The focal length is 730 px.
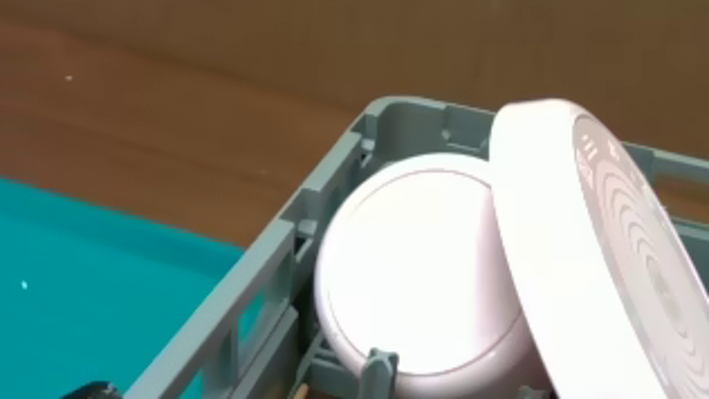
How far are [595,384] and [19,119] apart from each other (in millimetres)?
519

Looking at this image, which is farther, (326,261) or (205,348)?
(326,261)

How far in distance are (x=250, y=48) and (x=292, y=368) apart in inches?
16.97

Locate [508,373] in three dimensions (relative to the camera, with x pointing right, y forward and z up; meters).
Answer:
(0.057, 0.264, -0.064)

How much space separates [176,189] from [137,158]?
0.054 m

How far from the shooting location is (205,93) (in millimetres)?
672

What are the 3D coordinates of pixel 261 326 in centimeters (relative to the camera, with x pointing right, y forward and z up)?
(-3.5, 30.2, -5.0)

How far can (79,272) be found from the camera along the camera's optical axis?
0.424 m

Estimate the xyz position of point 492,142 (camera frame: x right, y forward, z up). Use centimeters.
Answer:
(4.6, 23.8, 1.9)

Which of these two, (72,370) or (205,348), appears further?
(72,370)

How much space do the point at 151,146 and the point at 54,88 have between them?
0.441ft

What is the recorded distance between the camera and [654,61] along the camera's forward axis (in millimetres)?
555

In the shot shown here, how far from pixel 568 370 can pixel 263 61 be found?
21.87 inches

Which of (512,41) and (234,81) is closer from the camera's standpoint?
(512,41)

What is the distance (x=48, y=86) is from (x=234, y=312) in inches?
18.45

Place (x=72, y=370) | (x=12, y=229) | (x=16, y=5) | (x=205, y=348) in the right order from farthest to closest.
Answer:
1. (x=16, y=5)
2. (x=12, y=229)
3. (x=72, y=370)
4. (x=205, y=348)

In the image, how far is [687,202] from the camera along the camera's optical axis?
0.423m

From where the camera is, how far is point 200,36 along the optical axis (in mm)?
717

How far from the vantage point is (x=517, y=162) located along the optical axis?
226 mm

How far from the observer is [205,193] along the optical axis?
1.702ft

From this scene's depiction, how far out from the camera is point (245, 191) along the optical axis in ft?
1.729

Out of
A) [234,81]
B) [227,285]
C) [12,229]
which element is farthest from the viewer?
[234,81]

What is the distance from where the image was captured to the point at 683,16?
0.532m
